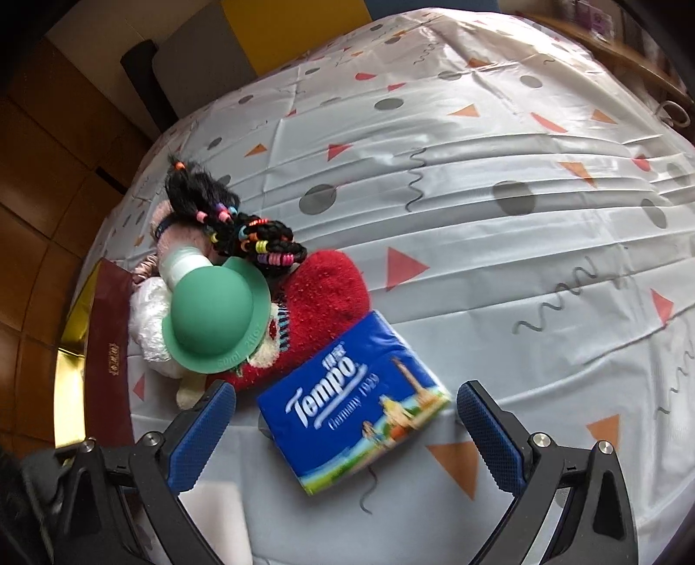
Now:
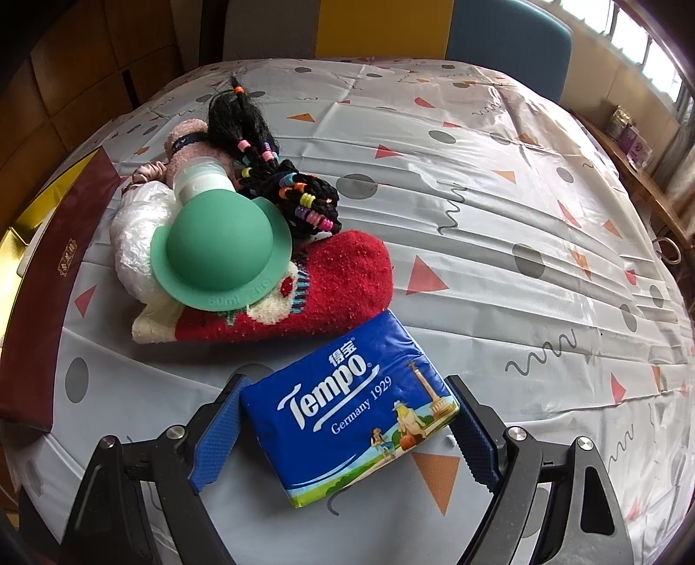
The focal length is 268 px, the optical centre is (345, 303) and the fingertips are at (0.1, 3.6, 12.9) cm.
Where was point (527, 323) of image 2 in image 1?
[528, 271]
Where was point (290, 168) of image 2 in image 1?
[244, 220]
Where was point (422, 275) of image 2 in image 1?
[398, 264]
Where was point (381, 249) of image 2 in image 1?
[341, 262]
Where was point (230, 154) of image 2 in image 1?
[198, 226]
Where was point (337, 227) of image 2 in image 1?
[303, 255]
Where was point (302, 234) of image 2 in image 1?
[278, 273]
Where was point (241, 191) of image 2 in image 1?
[218, 255]
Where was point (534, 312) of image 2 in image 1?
[533, 256]
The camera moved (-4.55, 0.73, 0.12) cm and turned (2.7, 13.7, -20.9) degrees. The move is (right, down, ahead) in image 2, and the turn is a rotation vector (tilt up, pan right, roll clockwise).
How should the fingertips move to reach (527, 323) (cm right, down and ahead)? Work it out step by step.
In image 1: (528, 271)
Lens distortion: noticeable, but triangulation still works here
Without the rotation = (528, 271) rotated by (-2.7, -13.7, 20.9) degrees = (444, 335)
Shift in x = 444 − 527 = -83 px
Pixels from centre = 444 − 345 = 99 px
Depth = (focal length × move right − pixels from centre × move ahead) / shift = (268 × (-4.55) − 99 × 0.12) / (-83) = (-1219.4 − 11.88) / (-83) = -1231.28 / (-83) = 14.8 cm
Right of the camera ≈ 12.1 cm
Down from the camera ≈ 1.3 cm
Offset = (right, down, depth) − fingertips = (12.1, 1.3, 14.8) − (0.1, 3.6, 12.9) = (12.0, -2.3, 1.9) cm
Would the fingertips close on that exact spot? no
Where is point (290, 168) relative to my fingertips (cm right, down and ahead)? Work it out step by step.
In image 1: (244, 220)
Lens distortion: noticeable, but triangulation still works here
Without the rotation = (244, 220) rotated by (-2.7, -13.7, 20.9) degrees = (206, 179)
Shift in x = 206 − 290 = -84 px
Pixels from centre = 206 − 345 = -139 px
Depth = (focal length × move right − pixels from centre × move ahead) / shift = (268 × (-4.55) − (-139) × 0.12) / (-84) = (-1219.4 − (-16.68)) / (-84) = -1202.72 / (-84) = 14.3 cm
Right of the camera ≈ -3.3 cm
Down from the camera ≈ -8.1 cm
Offset = (right, down, depth) − fingertips = (-3.3, -8.1, 14.3) − (0.1, 3.6, 12.9) = (-3.4, -11.7, 1.4) cm
Would the fingertips close on that exact spot? no
